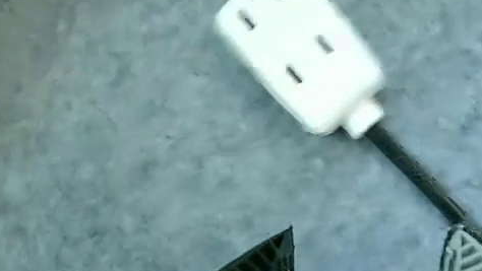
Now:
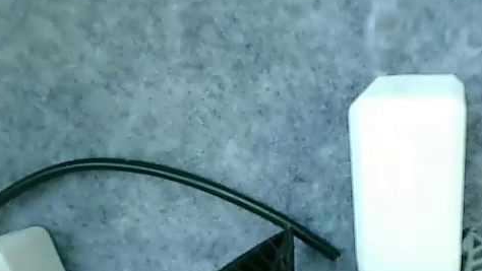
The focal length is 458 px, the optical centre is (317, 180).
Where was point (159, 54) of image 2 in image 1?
out of view
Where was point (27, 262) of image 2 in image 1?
out of view
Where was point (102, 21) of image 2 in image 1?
out of view
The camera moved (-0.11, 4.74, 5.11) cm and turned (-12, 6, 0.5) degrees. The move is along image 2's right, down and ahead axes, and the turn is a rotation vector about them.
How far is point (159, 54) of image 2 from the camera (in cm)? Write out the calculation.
In image 1: out of view, so can't triangulate
Depth by eye ≈ 11.7 cm
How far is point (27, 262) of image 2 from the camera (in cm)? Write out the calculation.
In image 1: out of view, so can't triangulate
Depth by eye ≈ 12.6 cm
